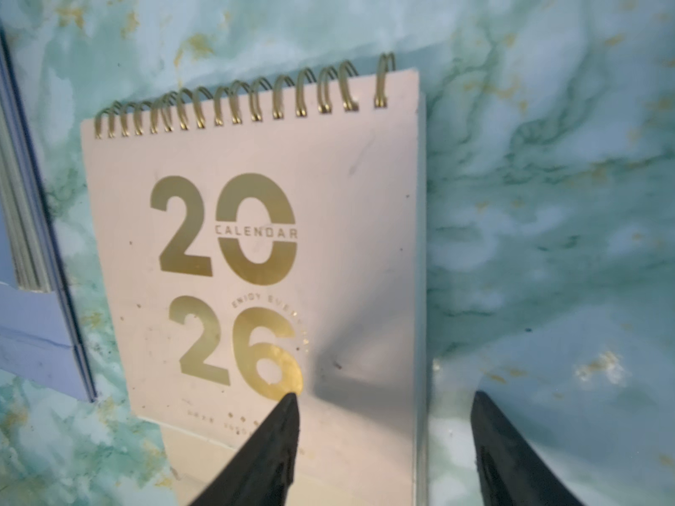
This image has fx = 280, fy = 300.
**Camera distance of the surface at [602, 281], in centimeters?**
6.8 centimeters.

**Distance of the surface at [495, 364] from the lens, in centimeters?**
8.5 centimeters.

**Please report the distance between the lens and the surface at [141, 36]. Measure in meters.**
0.128 meters.

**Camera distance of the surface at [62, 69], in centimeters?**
15.5 centimeters.

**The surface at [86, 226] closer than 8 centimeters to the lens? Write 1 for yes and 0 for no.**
0

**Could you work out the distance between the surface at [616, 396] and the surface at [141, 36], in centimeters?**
20.9 centimeters.

